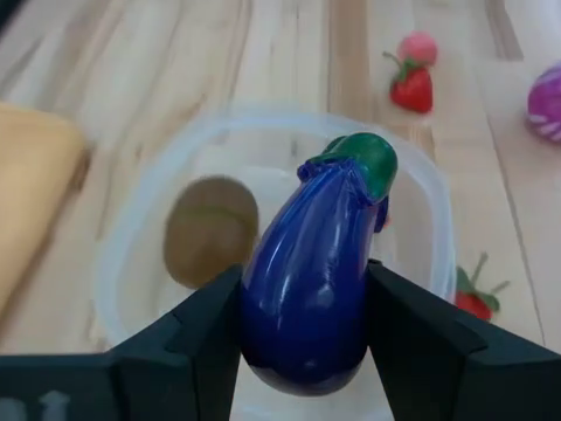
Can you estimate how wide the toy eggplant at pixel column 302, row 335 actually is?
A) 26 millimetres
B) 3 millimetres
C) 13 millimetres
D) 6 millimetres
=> A
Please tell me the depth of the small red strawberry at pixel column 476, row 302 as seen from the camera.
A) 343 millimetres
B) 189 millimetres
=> B
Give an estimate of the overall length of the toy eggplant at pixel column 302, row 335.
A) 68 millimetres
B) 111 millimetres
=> A
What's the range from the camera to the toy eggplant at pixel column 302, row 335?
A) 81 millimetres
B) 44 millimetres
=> A
